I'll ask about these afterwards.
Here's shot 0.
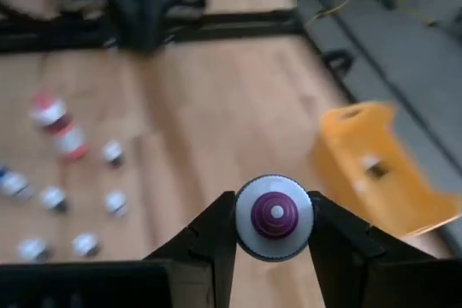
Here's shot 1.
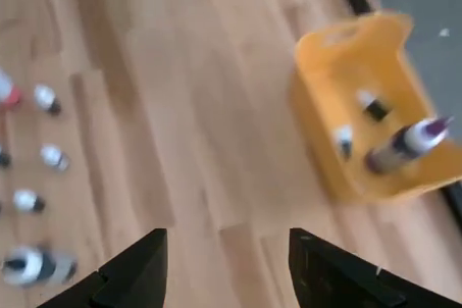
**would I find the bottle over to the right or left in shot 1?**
Right

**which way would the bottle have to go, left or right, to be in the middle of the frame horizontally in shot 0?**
Right

